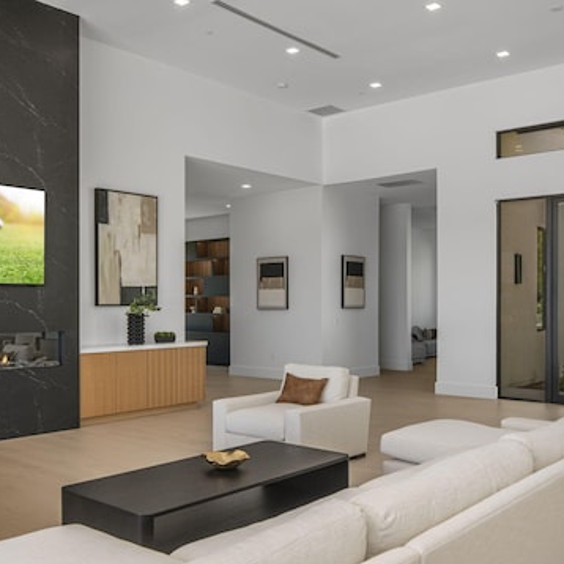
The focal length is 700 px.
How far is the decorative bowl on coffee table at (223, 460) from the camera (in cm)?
362.1
